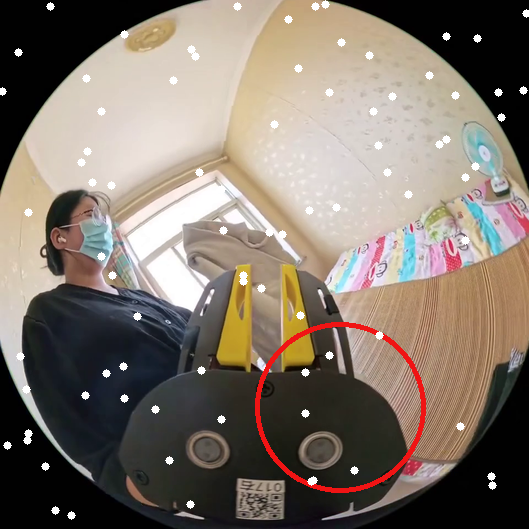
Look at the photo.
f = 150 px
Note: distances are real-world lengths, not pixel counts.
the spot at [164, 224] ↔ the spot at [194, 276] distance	0.84 m
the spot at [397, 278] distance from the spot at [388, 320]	0.30 m
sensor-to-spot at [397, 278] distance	0.69 m
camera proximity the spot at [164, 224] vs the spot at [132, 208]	the spot at [132, 208]
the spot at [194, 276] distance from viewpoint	1.71 m
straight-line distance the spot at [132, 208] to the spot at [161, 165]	0.61 m
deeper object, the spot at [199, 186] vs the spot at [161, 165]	the spot at [199, 186]
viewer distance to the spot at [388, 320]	0.56 m
